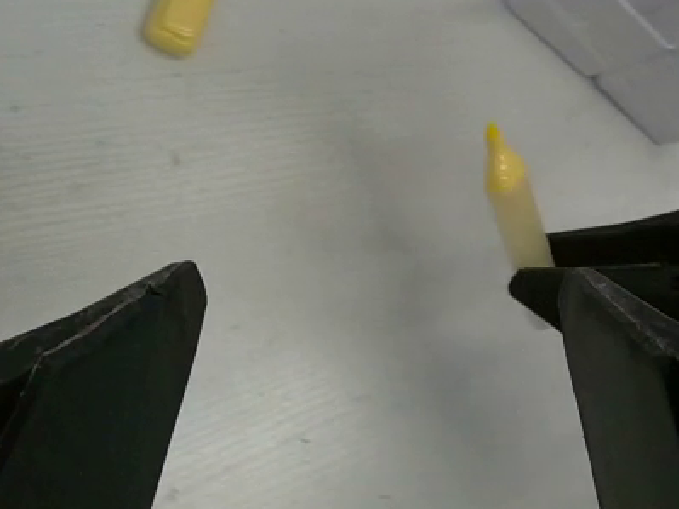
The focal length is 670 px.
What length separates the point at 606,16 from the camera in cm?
39.6

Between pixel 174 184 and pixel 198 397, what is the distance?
0.325 ft

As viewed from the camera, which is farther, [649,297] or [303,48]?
[303,48]

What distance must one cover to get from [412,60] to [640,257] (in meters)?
0.186

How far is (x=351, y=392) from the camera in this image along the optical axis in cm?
35.7

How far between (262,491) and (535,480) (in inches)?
7.05

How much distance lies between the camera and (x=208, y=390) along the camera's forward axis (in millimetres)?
322

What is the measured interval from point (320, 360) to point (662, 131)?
319 millimetres

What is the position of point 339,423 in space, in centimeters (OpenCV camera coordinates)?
(0.1, 8.6, 35.3)

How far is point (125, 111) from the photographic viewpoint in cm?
31.1

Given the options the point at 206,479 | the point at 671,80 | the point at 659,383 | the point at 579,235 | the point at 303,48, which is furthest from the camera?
the point at 671,80

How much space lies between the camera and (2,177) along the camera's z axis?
0.287 metres

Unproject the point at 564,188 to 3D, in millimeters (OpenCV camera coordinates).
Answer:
(154, -45, 443)

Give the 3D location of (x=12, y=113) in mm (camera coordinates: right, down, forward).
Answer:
(-137, -60, 290)

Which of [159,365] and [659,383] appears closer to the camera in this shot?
[659,383]

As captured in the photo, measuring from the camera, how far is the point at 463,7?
0.411 meters

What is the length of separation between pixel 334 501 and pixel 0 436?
0.288 meters

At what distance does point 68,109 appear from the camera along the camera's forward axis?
0.985 ft

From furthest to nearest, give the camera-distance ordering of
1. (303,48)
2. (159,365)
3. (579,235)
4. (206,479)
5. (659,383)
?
(303,48), (206,479), (579,235), (159,365), (659,383)

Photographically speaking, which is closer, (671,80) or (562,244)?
(562,244)

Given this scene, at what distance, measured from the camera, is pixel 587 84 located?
1.519 feet

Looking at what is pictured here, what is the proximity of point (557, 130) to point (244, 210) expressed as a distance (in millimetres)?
234

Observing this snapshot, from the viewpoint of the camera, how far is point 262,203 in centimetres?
34.0
